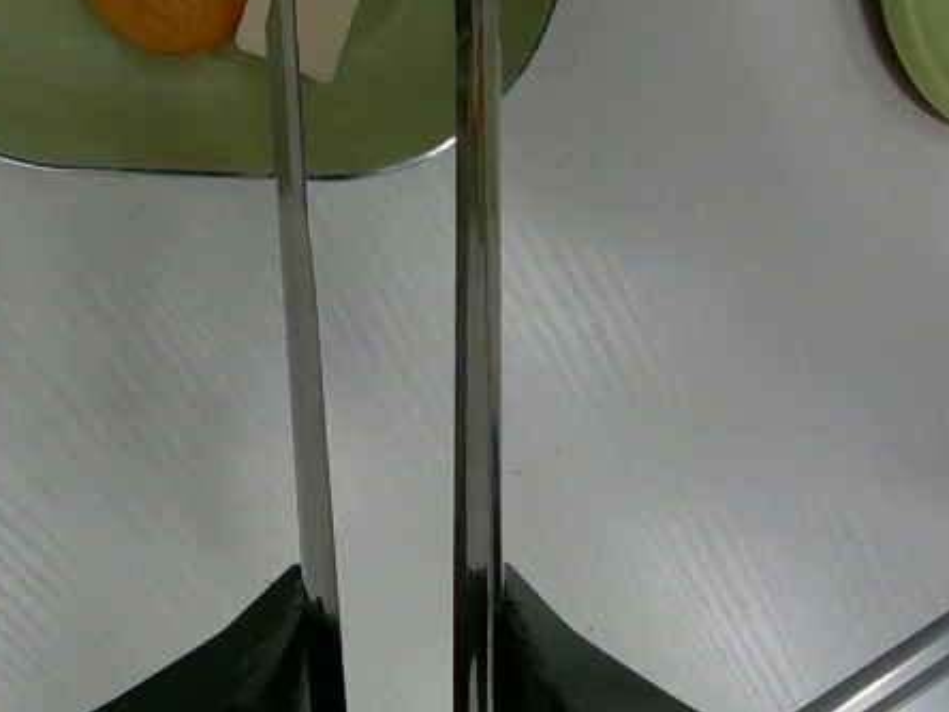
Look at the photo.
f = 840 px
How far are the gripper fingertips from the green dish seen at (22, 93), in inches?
Measured at the fingertips, my distance to the green dish seen at (22, 93) is 4.8 in.
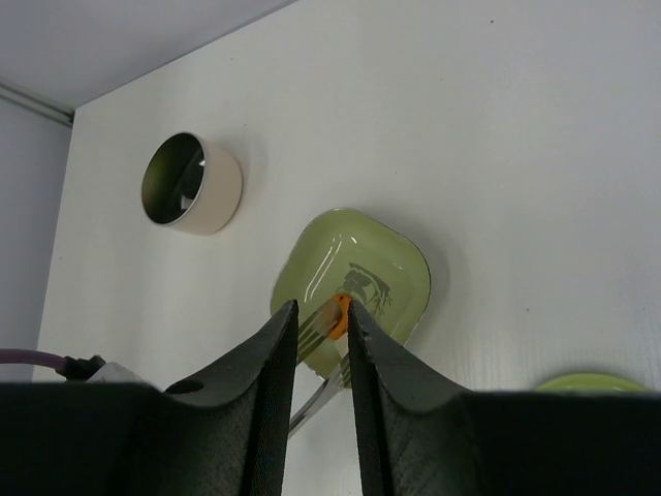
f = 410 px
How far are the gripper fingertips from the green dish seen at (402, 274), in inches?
Measured at the fingertips, my distance to the green dish seen at (402, 274) is 8.6 in.
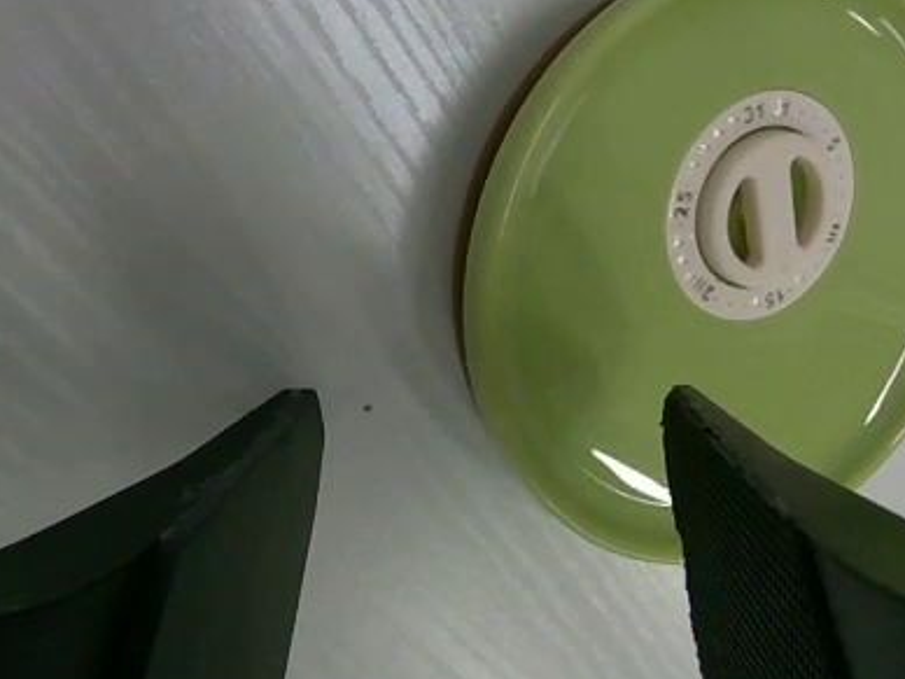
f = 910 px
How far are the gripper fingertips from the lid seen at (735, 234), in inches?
Measured at the fingertips, my distance to the lid seen at (735, 234) is 2.4 in.
